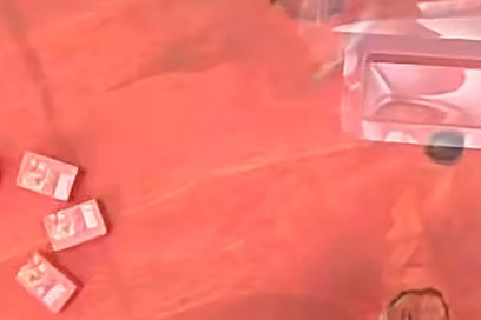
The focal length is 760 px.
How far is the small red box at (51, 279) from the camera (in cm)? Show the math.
Edges: (23, 264), (70, 302)
Real span ~ 2.7 cm
Span in pixels = sqrt((70 - 23)**2 + (302 - 264)**2) = 60 px
Depth = focal length * real span / span in pixels = 760 * 2.7 / 60 = 34.2 cm
